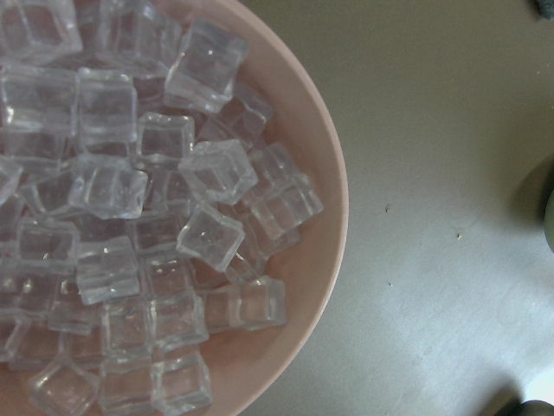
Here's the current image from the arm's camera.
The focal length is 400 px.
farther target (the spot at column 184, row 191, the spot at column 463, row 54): The spot at column 463, row 54.
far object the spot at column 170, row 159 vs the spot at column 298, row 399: The spot at column 298, row 399.
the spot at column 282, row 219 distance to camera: 18.9 cm.
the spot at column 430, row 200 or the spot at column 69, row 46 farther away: The spot at column 430, row 200.
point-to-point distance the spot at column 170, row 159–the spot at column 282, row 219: 5.8 cm.
